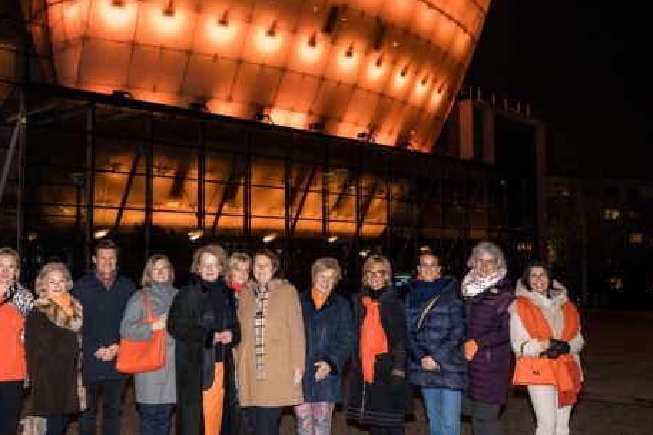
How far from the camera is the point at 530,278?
6224mm

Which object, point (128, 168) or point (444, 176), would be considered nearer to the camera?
point (128, 168)

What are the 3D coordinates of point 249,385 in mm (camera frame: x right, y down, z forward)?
(-623, 1355, 5807)

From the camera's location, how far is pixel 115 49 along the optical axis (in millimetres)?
24915

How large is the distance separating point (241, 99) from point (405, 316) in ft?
73.3

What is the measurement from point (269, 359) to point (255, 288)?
2.03ft

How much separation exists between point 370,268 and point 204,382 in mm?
1740

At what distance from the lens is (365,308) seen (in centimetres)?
636

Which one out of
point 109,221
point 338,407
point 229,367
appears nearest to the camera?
point 229,367

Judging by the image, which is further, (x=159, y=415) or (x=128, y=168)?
(x=128, y=168)

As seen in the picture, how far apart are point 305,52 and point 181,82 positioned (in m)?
5.54

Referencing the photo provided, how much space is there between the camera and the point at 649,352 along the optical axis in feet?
54.4

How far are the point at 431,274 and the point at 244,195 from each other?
21.6 meters

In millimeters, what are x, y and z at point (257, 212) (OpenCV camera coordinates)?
(-2744, -200, 28135)

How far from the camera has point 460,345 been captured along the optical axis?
6255mm

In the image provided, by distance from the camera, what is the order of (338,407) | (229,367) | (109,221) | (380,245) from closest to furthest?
1. (229,367)
2. (338,407)
3. (109,221)
4. (380,245)

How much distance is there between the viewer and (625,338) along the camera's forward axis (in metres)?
20.2

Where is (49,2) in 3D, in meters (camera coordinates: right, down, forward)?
(-10.41, -8.11, 26.07)

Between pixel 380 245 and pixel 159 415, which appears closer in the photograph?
pixel 159 415

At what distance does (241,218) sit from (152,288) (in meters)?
21.5

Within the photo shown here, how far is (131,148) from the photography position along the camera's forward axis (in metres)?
24.7

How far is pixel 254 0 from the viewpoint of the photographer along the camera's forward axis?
2705 centimetres

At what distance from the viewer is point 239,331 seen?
19.1 feet
